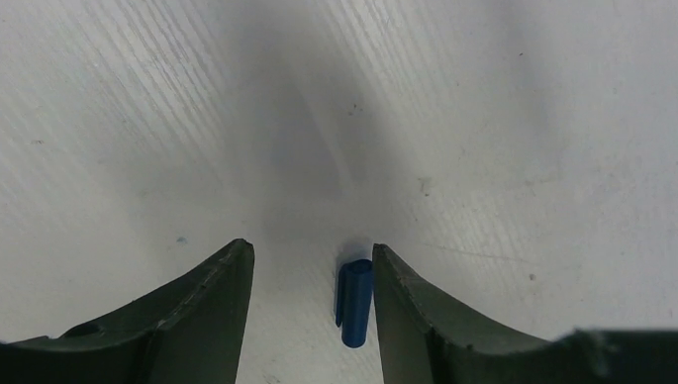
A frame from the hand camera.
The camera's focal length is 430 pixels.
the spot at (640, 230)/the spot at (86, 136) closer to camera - The spot at (86, 136).
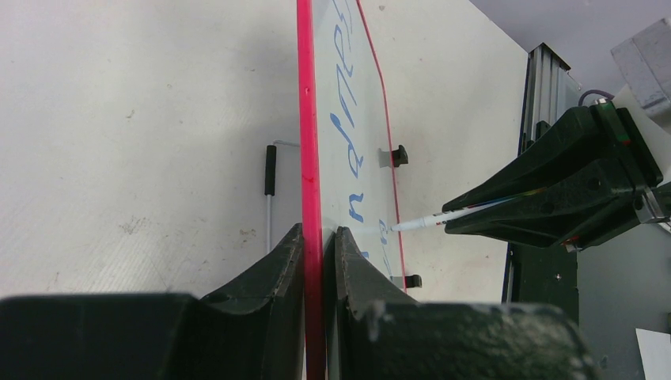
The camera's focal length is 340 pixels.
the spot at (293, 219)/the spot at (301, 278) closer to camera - The spot at (301, 278).
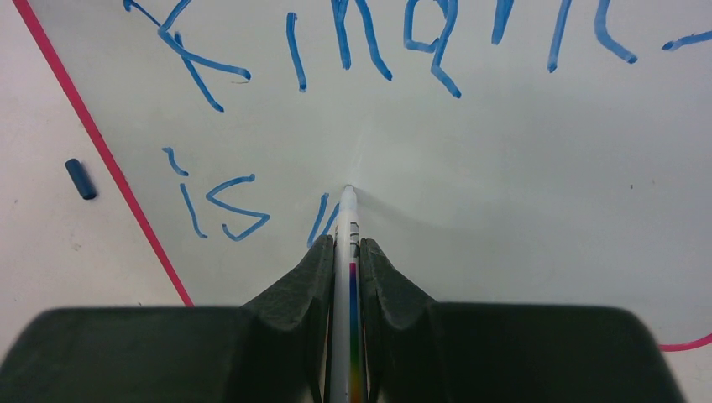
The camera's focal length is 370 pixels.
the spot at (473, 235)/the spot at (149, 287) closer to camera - The spot at (473, 235).
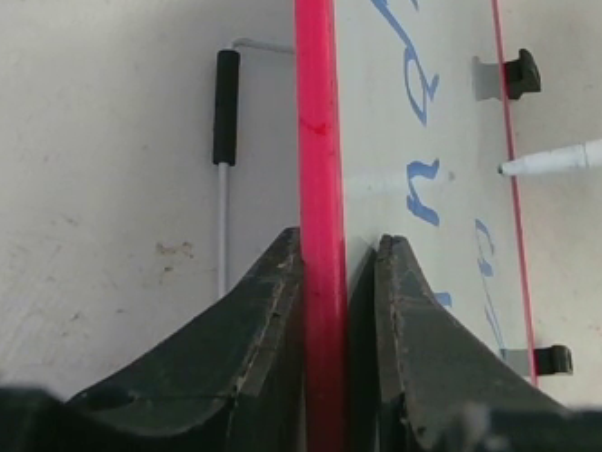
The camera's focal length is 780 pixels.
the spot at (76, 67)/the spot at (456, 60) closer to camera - The spot at (456, 60).
